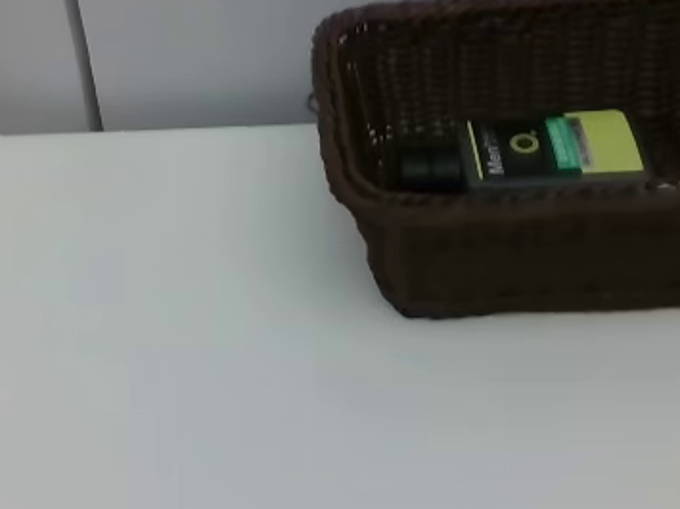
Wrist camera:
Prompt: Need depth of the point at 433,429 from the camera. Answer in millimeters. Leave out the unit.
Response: 573

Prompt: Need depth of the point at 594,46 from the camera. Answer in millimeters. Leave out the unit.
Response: 691

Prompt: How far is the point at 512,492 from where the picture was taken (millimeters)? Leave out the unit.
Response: 547

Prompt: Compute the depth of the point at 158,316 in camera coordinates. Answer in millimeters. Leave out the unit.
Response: 628

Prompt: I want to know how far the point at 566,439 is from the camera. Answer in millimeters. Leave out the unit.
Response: 569

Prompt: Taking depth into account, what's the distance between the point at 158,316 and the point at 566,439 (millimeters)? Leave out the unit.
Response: 223

